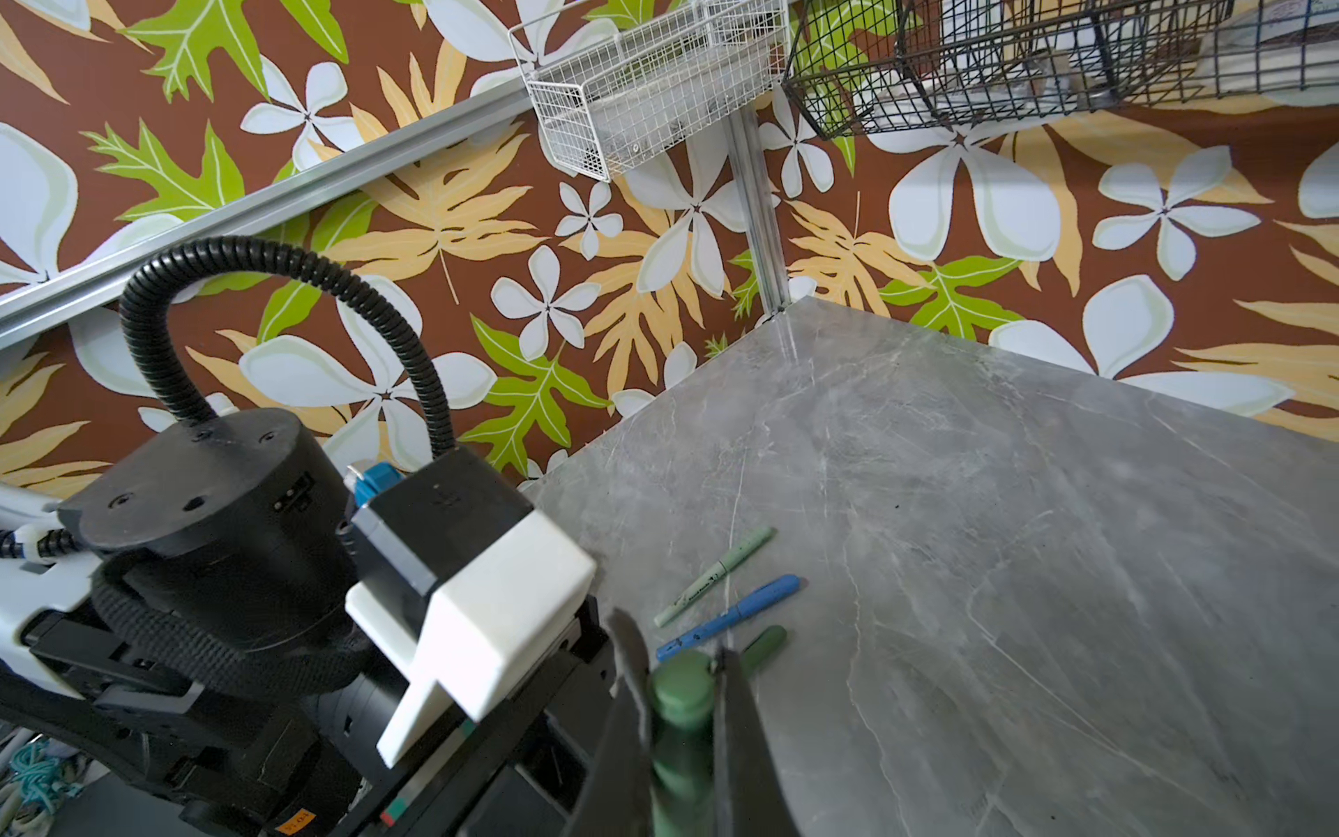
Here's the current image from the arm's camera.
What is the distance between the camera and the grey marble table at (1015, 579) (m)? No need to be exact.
About 0.36 m.
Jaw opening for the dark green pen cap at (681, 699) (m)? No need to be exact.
About 0.01 m.
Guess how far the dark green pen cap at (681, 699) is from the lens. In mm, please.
About 77 mm.
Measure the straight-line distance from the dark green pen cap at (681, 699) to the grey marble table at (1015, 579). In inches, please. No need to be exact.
About 16 in.
